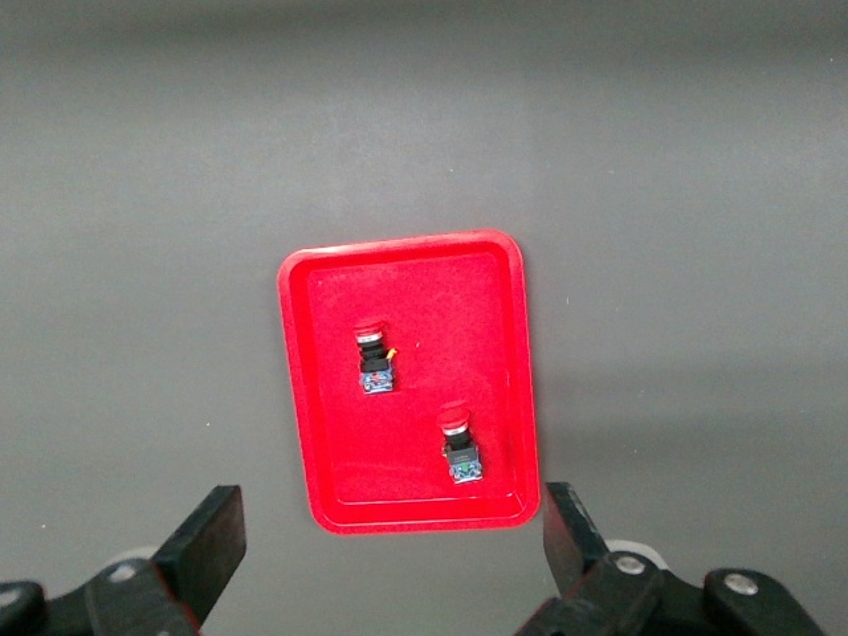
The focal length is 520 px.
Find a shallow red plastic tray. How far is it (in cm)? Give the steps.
Location: (445, 294)
Edge pixels: (397, 241), (424, 529)
Span in the image = sqrt((424 - 397)^2 + (529 - 241)^2) = 289 px
Physical span ≈ 32.9 cm
Depth = focal length * physical span / span in the image = 520 * 32.9 / 289 = 59.2 cm
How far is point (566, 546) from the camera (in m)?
0.125
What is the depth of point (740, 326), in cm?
54.6
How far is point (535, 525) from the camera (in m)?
0.601
